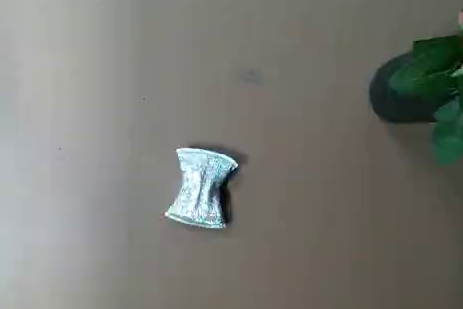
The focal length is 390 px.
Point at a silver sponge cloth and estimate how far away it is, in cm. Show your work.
Location: (200, 186)
Opposite edges: (195, 225), (208, 150)
Apparent size = √((208 - 195)² + (225 - 150)²) = 76 px
Real size ≈ 11.9 cm
Distance = focal length × real size / apparent size = 390 × 11.9 / 76 = 61.1 cm
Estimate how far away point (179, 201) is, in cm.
61.0
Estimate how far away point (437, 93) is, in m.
0.311
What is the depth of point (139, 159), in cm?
60.9
